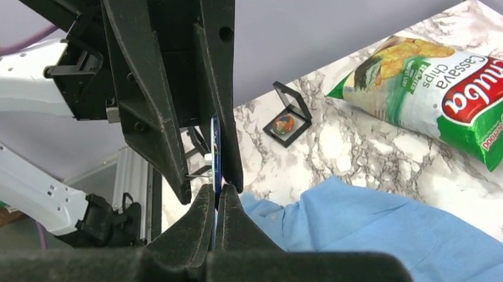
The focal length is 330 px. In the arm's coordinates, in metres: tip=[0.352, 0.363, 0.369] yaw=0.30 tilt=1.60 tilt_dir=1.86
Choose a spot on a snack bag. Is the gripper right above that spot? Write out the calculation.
Snack bag: at (436, 91)
Going straight down, the gripper lands at: (220, 192)
Offset right in the image ≈ 0.195 m
Offset up in the image ≈ 0.268 m
Image right, in the arm's axes = (cos(yaw), sin(yaw)) = (cos(0.30), sin(0.30)) = (0.955, 0.296)
Image up, in the arm's axes = (-sin(yaw), cos(yaw)) = (-0.296, 0.955)
Move = offset right × image right + offset up × image up = 0.195 × (0.955, 0.296) + 0.268 × (-0.296, 0.955) = (0.107, 0.314) m
New position = tip + move = (0.352, 0.363) + (0.107, 0.314) = (0.459, 0.677) m
Length of the move = √(0.107² + 0.314²) = 0.332 m
Lined up (within 0.02 m)? 0.332 ≥ 0.02, so no
